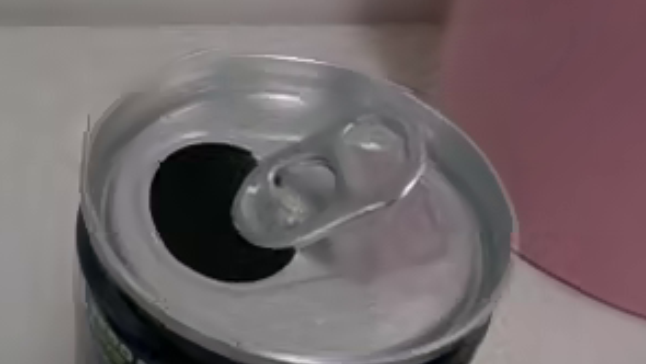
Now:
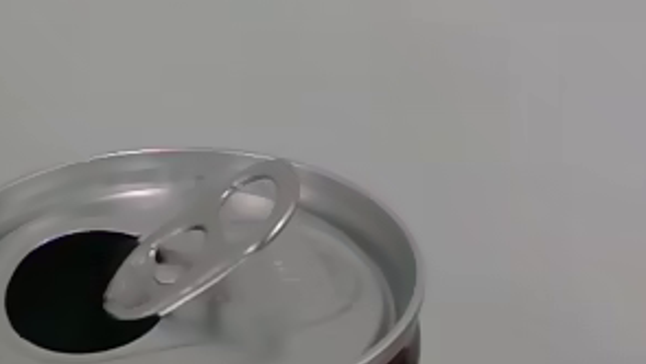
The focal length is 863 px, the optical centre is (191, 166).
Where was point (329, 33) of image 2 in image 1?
out of view
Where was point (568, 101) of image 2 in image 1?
out of view
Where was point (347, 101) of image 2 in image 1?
out of view
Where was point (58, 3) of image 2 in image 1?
out of view
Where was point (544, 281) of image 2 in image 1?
out of view
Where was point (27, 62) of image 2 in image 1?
out of view
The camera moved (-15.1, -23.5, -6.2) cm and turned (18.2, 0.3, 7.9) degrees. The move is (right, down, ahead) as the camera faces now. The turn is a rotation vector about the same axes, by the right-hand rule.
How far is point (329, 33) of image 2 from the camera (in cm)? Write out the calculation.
Same point in image 1: out of view, so can't triangulate
Depth by eye ≈ 21.4 cm
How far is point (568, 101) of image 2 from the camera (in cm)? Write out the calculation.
Same point in image 1: out of view, so can't triangulate
Depth by eye ≈ 23.4 cm
